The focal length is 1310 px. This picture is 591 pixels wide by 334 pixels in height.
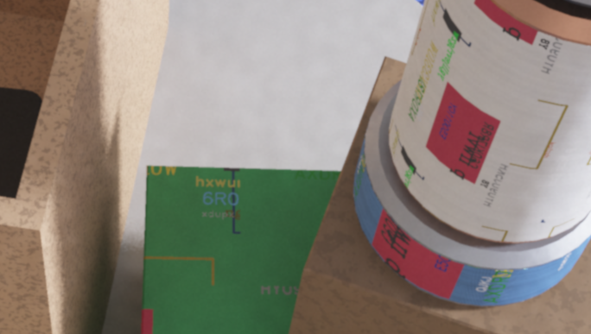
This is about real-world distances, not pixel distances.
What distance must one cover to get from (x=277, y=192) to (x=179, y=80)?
163mm

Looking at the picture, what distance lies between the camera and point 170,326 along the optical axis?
51.7cm

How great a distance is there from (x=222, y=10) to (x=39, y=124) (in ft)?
1.075

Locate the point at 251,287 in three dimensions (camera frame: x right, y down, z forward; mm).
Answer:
(-18, 49, 531)

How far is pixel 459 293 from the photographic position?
0.435 m

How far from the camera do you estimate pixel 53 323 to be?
448mm

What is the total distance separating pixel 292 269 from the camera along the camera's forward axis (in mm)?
537

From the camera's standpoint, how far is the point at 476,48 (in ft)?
1.152

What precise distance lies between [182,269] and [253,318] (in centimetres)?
3.6

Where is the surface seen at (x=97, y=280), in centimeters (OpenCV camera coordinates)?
(-8.5, 4.9, 56.1)

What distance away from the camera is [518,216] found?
401 mm

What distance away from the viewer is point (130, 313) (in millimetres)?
622

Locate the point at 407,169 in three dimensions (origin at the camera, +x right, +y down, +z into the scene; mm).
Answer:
(36, 1, 416)

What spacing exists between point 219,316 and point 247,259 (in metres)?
0.029

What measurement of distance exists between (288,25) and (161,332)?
0.857 ft

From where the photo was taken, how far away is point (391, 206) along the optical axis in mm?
426

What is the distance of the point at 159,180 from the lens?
0.554m
